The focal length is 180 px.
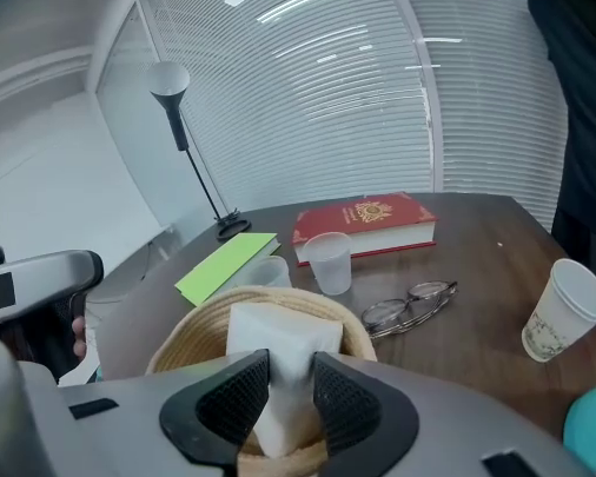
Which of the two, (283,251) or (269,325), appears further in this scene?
(283,251)

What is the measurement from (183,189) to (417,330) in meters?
1.42

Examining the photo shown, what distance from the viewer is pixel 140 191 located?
1.37 m

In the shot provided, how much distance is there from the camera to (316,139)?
64.3 cm

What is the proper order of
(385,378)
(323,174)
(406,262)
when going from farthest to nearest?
(323,174) → (406,262) → (385,378)

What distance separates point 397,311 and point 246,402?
0.20m

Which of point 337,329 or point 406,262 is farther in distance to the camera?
point 406,262

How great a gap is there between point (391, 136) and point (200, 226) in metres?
1.32

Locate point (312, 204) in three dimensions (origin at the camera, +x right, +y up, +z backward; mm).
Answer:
(53, 124, -644)

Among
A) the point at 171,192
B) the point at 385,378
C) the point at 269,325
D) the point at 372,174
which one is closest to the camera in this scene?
the point at 385,378

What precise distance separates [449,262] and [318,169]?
579mm

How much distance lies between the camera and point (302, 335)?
0.10 metres

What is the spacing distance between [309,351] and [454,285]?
0.690ft

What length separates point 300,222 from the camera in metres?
0.40

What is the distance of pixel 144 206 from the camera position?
4.692ft

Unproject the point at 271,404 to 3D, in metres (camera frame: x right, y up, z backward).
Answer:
(-0.018, -0.114, -0.091)

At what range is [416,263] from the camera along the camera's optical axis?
0.866 feet

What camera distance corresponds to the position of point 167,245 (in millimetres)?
1578

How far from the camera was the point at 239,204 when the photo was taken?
96.3 centimetres

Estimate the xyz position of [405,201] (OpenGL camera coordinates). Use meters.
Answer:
(0.230, 0.083, -0.353)

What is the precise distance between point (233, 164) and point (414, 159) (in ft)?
2.55

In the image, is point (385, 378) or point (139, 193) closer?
point (385, 378)

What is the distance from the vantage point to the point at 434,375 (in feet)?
0.40
